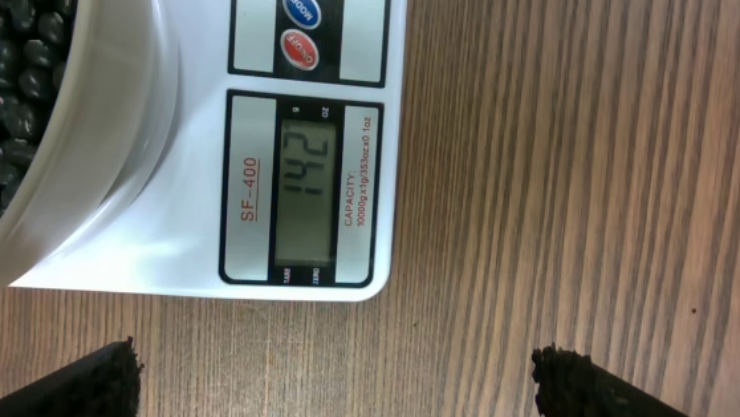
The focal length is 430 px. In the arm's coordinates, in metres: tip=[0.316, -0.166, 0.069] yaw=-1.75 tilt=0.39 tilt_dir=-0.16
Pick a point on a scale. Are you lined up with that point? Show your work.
Scale: pixel (257, 219)
Spot straight below the gripper: (348, 296)
Gap right in the image ≈ -0.033 m
Gap up in the image ≈ 0.029 m
Image right, in the arm's axes = (cos(yaw), sin(yaw)) = (cos(-1.75), sin(-1.75)) = (-0.178, -0.984)
Image up, in the arm's axes = (-sin(yaw), cos(yaw)) = (0.984, -0.178)
Move = gap right × image right + gap up × image up = -0.033 × (-0.178, -0.984) + 0.029 × (0.984, -0.178) = (0.034, 0.027) m
Target = tip + move = (0.316, -0.166) + (0.034, 0.027) = (0.350, -0.139) m
Length of the move = √(0.034² + 0.027²) = 0.043 m
Lined up (within 0.02 m)? 0.043 ≥ 0.02, so no
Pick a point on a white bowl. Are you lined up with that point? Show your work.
White bowl: pixel (86, 148)
Spot straight below the gripper: (348, 296)
Gap right in the image ≈ -0.048 m
Gap up in the image ≈ 0.047 m
Image right, in the arm's axes = (cos(yaw), sin(yaw)) = (cos(-1.75), sin(-1.75)) = (-0.178, -0.984)
Image up, in the arm's axes = (-sin(yaw), cos(yaw)) = (0.984, -0.178)
Move = gap right × image right + gap up × image up = -0.048 × (-0.178, -0.984) + 0.047 × (0.984, -0.178) = (0.055, 0.039) m
Target = tip + move = (0.316, -0.166) + (0.055, 0.039) = (0.371, -0.127) m
Length of the move = √(0.055² + 0.039²) = 0.067 m
Lined up (within 0.02 m)? 0.067 ≥ 0.02, so no
